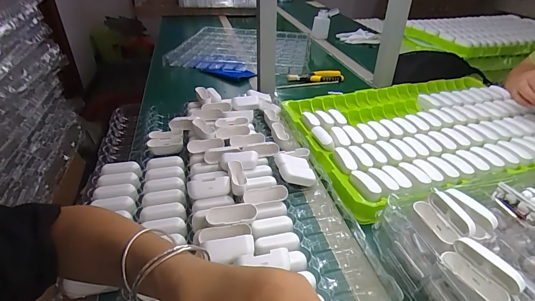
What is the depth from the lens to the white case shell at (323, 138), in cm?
61.2
